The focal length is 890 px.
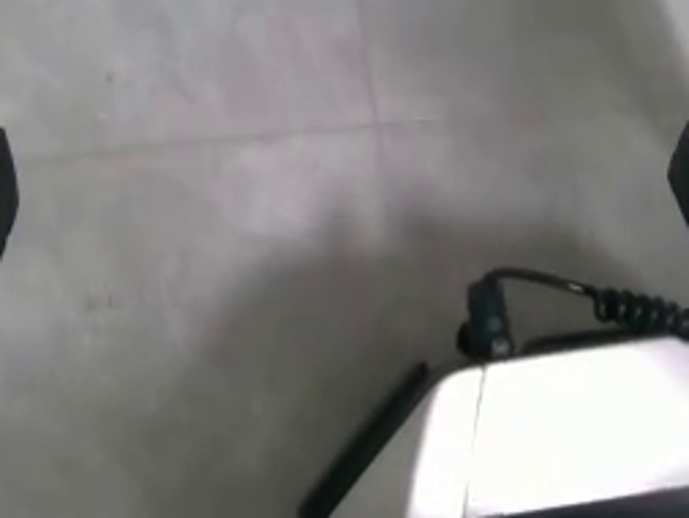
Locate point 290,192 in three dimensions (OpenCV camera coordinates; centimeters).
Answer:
(-5.3, -6.2, 80.3)

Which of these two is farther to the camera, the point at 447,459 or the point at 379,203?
the point at 379,203

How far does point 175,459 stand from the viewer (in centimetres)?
77.9

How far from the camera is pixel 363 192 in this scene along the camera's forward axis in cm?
81.0

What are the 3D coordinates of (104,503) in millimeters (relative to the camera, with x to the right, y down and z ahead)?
(-211, 210, 772)

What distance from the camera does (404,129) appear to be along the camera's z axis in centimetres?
81.9

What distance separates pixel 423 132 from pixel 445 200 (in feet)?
0.216

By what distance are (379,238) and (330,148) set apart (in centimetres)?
9.3

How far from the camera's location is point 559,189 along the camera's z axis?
0.830m

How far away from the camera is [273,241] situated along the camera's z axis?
31.41 inches

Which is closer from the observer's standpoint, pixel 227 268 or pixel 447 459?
pixel 447 459

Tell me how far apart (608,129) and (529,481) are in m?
0.418

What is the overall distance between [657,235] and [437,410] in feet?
1.329

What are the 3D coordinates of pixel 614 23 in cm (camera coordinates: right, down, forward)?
(25.3, -22.5, 85.0)

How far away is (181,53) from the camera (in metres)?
0.799

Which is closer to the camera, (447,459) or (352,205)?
(447,459)

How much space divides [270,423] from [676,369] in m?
0.364

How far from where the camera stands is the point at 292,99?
31.85 inches

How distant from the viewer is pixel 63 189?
78.0 cm

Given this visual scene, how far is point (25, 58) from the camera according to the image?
0.780 meters

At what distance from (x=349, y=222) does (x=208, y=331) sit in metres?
0.160
